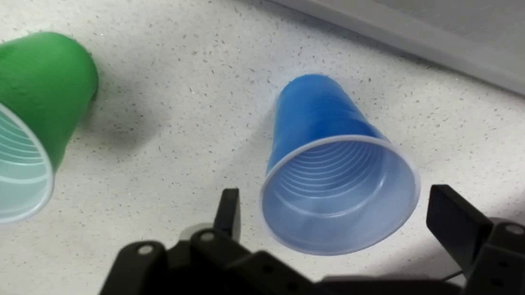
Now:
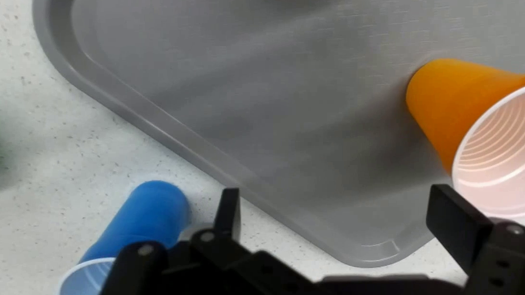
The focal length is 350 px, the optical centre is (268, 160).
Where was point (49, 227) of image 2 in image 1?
[201, 171]
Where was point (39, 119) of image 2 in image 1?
[157, 41]
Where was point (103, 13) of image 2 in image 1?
out of view
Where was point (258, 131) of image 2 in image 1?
out of view
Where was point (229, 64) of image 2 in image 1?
out of view
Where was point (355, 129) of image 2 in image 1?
out of view
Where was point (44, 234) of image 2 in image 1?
[198, 181]
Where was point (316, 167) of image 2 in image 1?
out of view
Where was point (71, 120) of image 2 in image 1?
[190, 29]
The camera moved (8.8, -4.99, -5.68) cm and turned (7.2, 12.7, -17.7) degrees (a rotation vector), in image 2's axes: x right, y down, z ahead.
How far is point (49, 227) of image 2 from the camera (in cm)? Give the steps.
Same point in image 1: (201, 171)
Lens distortion: small
Without the rotation = (201, 171) rotated by (-7.2, -12.7, 17.7) degrees = (109, 182)
Disparity in x = 109 - 49 = 60 px
Pixels from centre = 109 - 268 = -159 px
Depth = (focal length · move right - pixels from centre · move ahead) / disparity = (350 · 8.8 - (-159) · (-5.68)) / 60 = (3080 - 903.12) / 60 = 2176.88 / 60 = 36.3 cm
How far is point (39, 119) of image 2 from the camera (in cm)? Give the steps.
Same point in image 1: (157, 41)
Lens distortion: small
Without the rotation = (157, 41) rotated by (-7.2, -12.7, 17.7) degrees = (110, 39)
Disparity in y = 39 - 119 = -80 px
Pixels from centre = 39 - 160 = -121 px
Depth = (focal length · move down - pixels from centre · move ahead) / disparity = (350 · (-4.99) - (-121) · (-5.68)) / (-80) = (-1746.5 - 687.28) / (-80) = -2433.78 / (-80) = 30.4 cm
